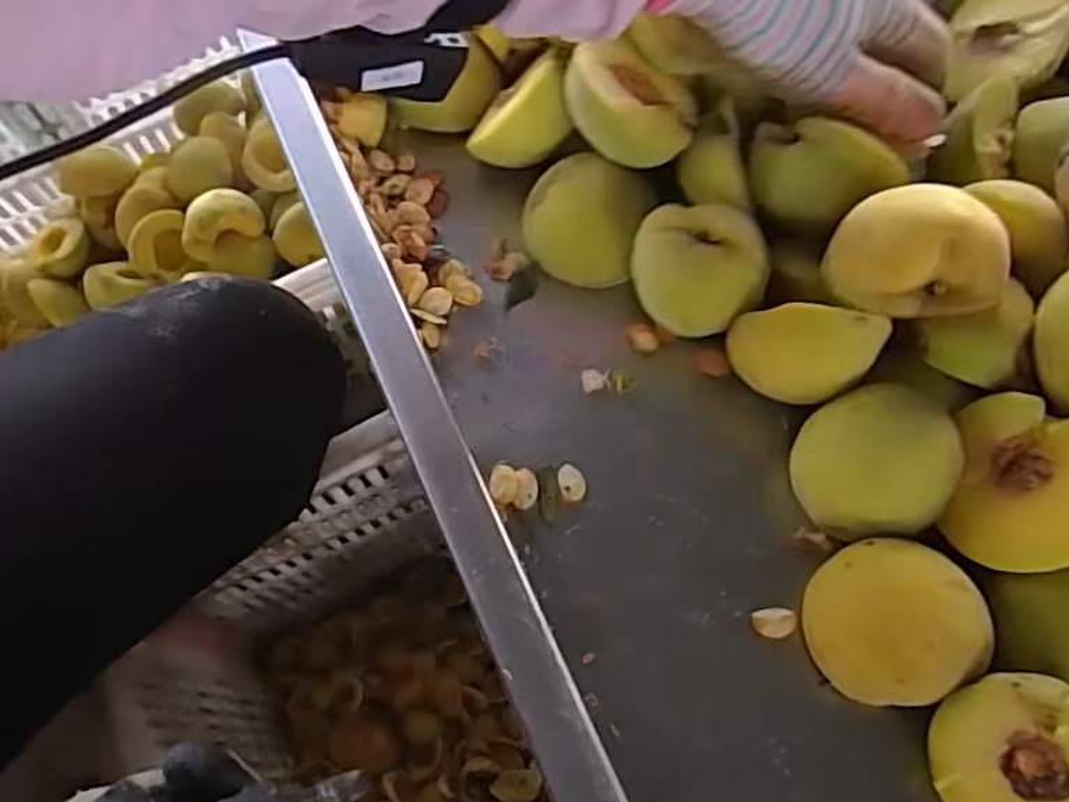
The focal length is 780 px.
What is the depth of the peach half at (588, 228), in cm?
38.4
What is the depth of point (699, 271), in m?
0.324
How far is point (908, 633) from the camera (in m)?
0.289
